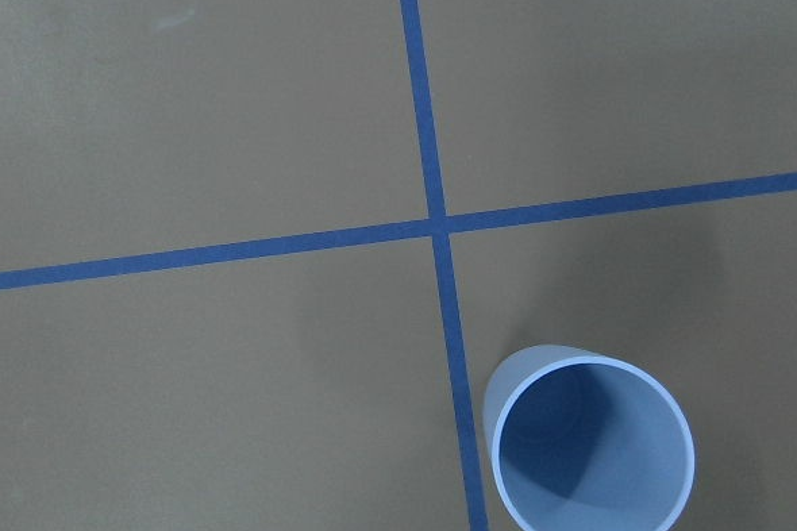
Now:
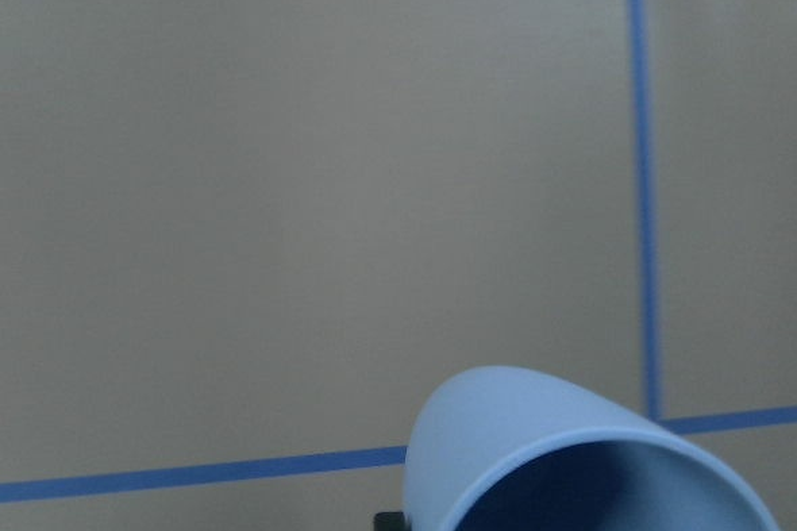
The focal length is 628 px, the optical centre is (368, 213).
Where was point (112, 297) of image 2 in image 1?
[575, 42]
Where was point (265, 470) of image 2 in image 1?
[734, 195]
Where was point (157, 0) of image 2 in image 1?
out of view
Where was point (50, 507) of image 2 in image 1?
[538, 234]
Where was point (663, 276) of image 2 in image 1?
out of view
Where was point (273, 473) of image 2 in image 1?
[742, 197]
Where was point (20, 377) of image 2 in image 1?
[501, 118]
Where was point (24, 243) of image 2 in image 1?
[493, 0]
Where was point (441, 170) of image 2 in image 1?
out of view
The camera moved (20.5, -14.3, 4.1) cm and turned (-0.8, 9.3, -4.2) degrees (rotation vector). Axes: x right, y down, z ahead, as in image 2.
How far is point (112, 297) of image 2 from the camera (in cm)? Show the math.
Same point in image 1: (575, 42)
Lens distortion: small
Corrected for the turn = (575, 42) rotated by (0.8, -9.3, 4.2) degrees = (479, 51)
Disparity in x = 479 - 112 = 367 px
Pixels from centre = 479 - 368 = 111 px
Depth = (focal length * move right - pixels from centre * move ahead) / disparity = (628 * 20.5 - 111 * 4.1) / 367 = (12874 - 455.1) / 367 = 12418.9 / 367 = 33.8 cm
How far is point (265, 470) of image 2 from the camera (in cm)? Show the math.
Same point in image 1: (734, 195)
Lens distortion: small
Corrected for the turn = (734, 195) rotated by (0.8, -9.3, 4.2) degrees = (609, 209)
Disparity in x = 609 - 265 = 344 px
Pixels from centre = 609 - 368 = 241 px
Depth = (focal length * move right - pixels from centre * move ahead) / disparity = (628 * 20.5 - 241 * 4.1) / 344 = (12874 - 988.1) / 344 = 11885.9 / 344 = 34.6 cm
